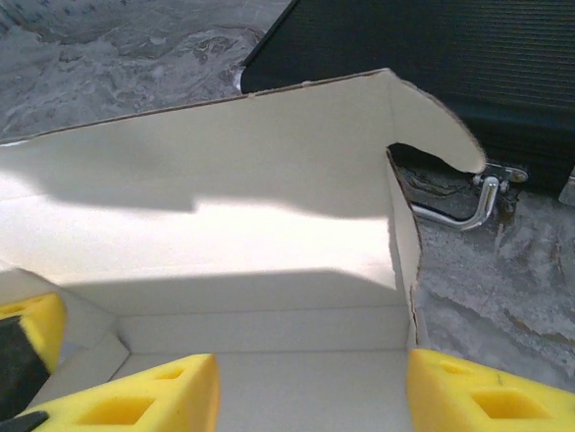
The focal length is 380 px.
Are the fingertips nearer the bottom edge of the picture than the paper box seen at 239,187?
Yes

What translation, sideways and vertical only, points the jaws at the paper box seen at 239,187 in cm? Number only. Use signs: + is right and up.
-2.3, 3.1

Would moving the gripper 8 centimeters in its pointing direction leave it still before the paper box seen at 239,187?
No

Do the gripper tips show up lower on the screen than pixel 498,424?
No

